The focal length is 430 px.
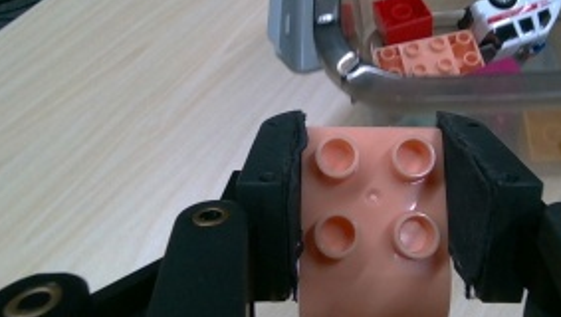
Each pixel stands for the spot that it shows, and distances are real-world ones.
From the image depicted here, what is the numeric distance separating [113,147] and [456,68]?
0.232m

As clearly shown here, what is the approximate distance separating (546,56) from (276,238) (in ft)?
0.885

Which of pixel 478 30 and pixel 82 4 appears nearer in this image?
pixel 478 30

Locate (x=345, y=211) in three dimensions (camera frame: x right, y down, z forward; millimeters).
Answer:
(14, 11, 93)

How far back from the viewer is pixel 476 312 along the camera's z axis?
221mm

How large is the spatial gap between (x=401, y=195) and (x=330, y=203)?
0.62 inches

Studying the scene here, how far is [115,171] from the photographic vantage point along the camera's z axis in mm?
300

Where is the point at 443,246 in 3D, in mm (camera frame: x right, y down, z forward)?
(34, 19, 88)

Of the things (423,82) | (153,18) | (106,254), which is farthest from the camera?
(153,18)

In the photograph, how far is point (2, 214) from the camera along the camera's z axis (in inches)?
12.00

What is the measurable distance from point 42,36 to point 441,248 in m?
0.376

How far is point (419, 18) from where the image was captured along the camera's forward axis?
26.1 centimetres

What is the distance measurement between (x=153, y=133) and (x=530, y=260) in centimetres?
27.0

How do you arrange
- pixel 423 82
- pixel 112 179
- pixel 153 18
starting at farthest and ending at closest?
1. pixel 153 18
2. pixel 112 179
3. pixel 423 82

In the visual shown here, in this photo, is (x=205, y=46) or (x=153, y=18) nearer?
(x=205, y=46)

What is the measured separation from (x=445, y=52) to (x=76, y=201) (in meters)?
0.254

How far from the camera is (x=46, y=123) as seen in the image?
0.328 metres

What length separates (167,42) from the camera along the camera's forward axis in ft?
1.106

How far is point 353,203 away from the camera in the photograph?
0.093 m

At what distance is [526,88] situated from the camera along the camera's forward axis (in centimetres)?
12.7

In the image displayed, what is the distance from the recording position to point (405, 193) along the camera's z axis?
93mm

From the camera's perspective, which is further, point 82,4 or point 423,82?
point 82,4

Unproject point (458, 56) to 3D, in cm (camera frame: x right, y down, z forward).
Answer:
(11.2, -6.4, 25.4)
